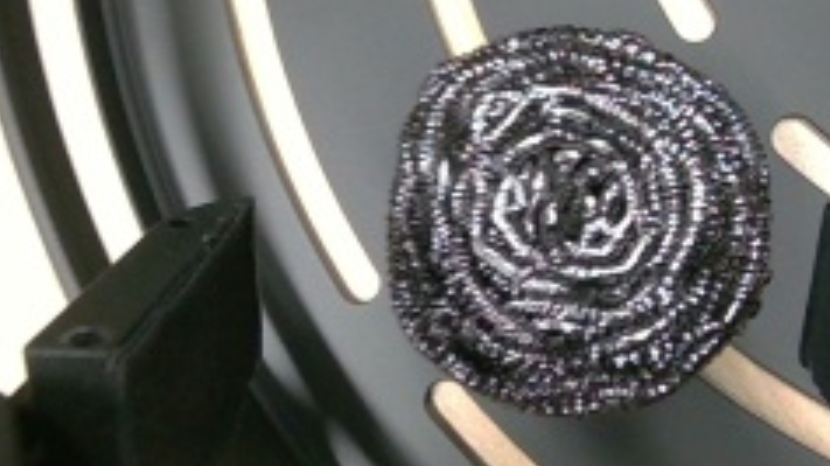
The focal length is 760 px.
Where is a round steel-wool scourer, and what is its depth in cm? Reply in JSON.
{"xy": [579, 229], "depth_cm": 10.8}
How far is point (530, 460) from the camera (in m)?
0.144
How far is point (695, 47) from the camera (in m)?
0.143
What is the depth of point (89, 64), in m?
0.158
